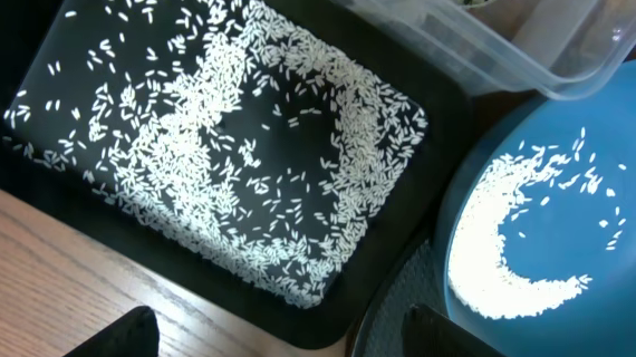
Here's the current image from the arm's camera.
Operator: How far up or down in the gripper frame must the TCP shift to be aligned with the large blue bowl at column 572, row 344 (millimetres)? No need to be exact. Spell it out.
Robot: down: one hundred forty-five millimetres
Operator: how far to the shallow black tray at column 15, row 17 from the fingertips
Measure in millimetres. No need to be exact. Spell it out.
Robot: two hundred thirty-nine millimetres
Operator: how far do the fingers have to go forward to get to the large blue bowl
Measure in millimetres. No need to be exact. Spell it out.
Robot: one hundred twenty-two millimetres
